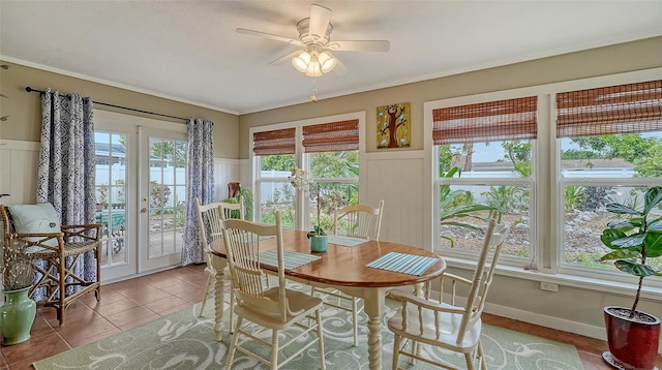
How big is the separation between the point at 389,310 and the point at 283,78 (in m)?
2.73

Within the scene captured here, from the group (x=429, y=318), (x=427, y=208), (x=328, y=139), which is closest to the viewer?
(x=429, y=318)

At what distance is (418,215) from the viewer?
3.38m

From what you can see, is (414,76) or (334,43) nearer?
(334,43)

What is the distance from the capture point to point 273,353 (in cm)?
172

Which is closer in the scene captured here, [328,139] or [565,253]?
[565,253]

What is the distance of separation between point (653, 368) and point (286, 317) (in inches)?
101

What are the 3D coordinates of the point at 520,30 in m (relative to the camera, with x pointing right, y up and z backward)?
(1.46, 1.19, -2.33)

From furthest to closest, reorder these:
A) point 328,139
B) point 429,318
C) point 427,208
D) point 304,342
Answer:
1. point 328,139
2. point 427,208
3. point 304,342
4. point 429,318

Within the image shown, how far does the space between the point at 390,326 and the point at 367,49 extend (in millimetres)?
1781

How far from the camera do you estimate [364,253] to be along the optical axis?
7.13 feet

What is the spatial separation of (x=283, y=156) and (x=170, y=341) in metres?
2.93

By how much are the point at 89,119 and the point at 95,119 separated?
0.16 metres

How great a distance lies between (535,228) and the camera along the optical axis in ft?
9.41

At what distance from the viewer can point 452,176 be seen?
3.30m

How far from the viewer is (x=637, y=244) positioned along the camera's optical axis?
2043mm

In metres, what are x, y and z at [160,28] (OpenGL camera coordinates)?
(-1.31, 1.20, -2.32)

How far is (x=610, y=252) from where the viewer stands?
8.06 ft

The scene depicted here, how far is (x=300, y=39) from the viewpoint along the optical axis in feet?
7.25

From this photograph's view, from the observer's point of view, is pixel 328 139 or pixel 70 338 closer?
pixel 70 338

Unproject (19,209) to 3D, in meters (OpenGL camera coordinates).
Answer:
(-2.88, -0.22, -2.79)

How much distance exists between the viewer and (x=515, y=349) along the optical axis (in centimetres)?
234

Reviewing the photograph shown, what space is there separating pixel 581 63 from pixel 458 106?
1.02 meters
